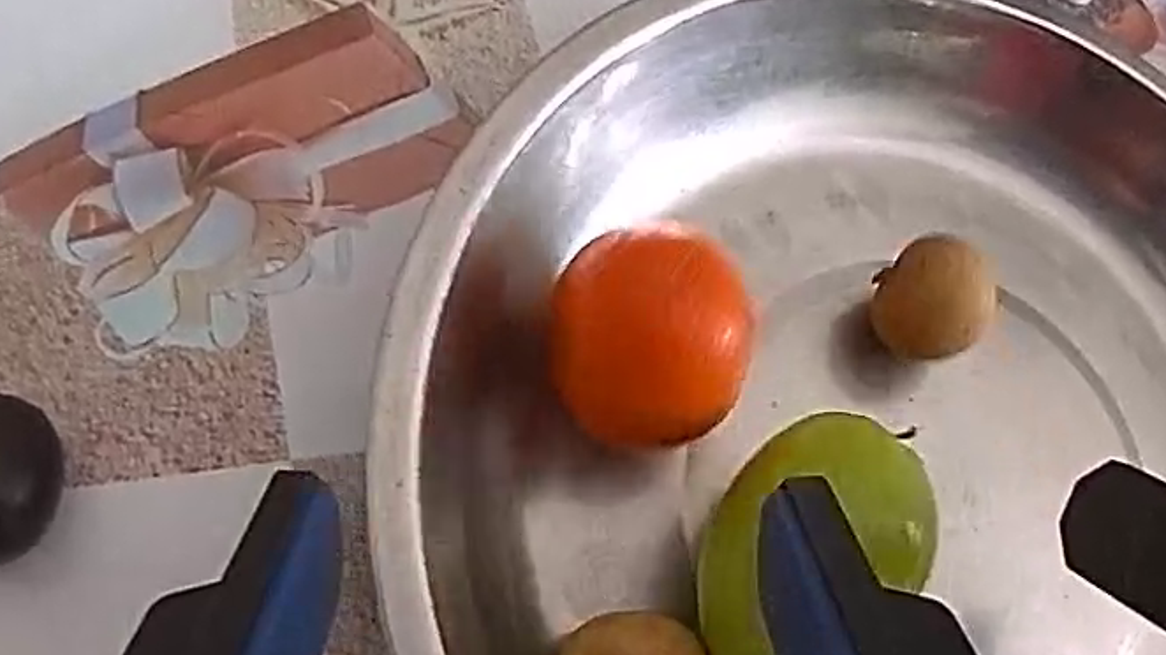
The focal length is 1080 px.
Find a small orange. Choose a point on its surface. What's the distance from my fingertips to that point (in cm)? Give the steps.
Where the fingertips would meet: pixel (535, 492), depth ~ 13.1 cm
Small orange: pixel (652, 310), depth ~ 17.8 cm
Ahead = object depth - fingertip depth = 17.8 - 13.1 = 4.7 cm
Right of the fingertips ~ 1.9 cm
Down from the fingertips ~ -1.8 cm
Straight-line distance = sqrt(ahead**2 + right**2 + down**2) = sqrt(4.7**2 + 1.9**2 + (-1.8)**2) = 5.4 cm
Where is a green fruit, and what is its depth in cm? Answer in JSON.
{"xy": [876, 478], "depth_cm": 16.9}
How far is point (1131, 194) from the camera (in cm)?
24.3
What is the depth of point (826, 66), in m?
0.238
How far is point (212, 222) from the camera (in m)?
0.207
